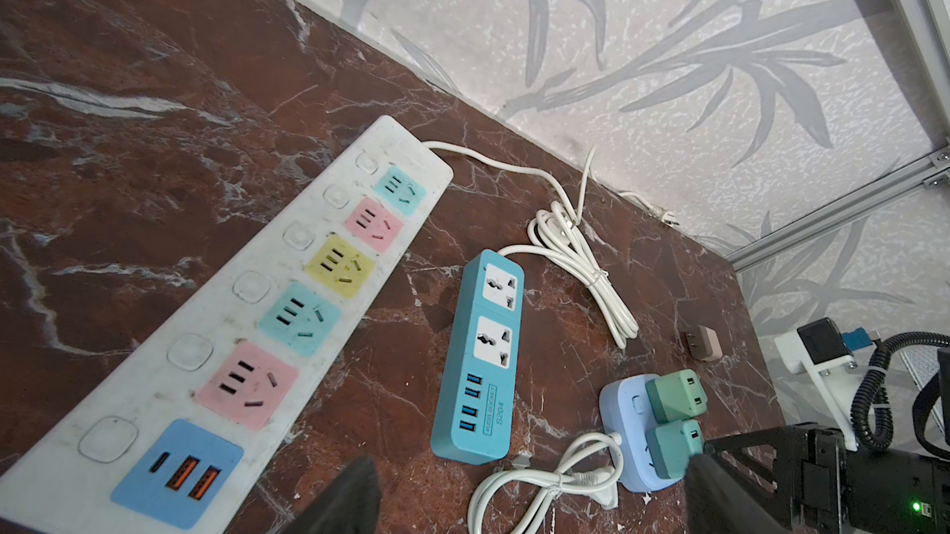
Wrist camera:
Q: Would a camera move just long enough to touch the long white power strip near column 136, row 480 be too short to touch the blue power strip near column 470, row 437?
A: Yes
Q: If the robot shifts sideways to the camera's right, does it go away from or toward the green plug near column 675, row 393?
A: Toward
Q: If the image gets a direction arrow showing which way the gripper must move to reach the teal plug near column 675, row 441, does it point right or left?
A: Right
Q: I want a half-size crop that excludes the green plug near column 675, row 393. Which half do I discard, left or right?
A: Right
Q: With the gripper at the image centre, which of its sides is less likely to bump the teal plug near column 675, row 441, left or right?
A: Left
Q: If the blue power strip near column 470, row 437 is towed to the left on screen, is it being pulled toward the long white power strip near column 136, row 480?
A: Yes
